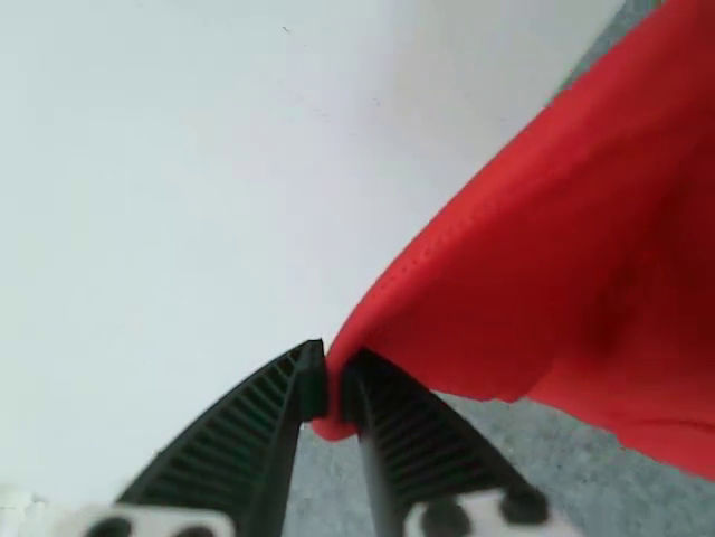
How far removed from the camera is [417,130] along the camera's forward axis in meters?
0.313

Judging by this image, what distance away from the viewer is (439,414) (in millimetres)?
102

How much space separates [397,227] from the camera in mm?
357

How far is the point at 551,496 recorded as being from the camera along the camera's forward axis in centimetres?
28.0

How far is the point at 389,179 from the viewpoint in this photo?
32.8cm

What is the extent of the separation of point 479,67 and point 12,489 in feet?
1.363

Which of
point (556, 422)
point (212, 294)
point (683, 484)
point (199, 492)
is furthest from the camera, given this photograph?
point (212, 294)

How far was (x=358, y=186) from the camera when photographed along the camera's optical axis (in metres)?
0.321

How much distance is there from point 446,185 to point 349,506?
254 mm

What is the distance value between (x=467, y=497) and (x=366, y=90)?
245mm

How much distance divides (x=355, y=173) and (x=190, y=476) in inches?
9.82

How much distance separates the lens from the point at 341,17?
0.828 feet

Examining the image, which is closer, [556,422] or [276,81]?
[276,81]

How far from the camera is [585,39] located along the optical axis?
321 mm

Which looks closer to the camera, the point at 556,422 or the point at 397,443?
the point at 397,443

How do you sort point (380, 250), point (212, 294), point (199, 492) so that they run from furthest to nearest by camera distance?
1. point (380, 250)
2. point (212, 294)
3. point (199, 492)

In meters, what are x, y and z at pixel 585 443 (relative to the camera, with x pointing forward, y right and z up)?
(0.272, 0.124, -0.093)

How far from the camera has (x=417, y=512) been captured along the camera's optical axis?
0.077 meters

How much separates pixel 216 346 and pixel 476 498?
29.8 centimetres

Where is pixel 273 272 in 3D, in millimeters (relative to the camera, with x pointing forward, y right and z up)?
(335, -55, -2)

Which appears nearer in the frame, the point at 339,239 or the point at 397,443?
the point at 397,443

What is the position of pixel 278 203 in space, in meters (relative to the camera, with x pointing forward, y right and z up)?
(0.303, -0.046, 0.040)

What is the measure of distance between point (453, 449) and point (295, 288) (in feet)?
0.877
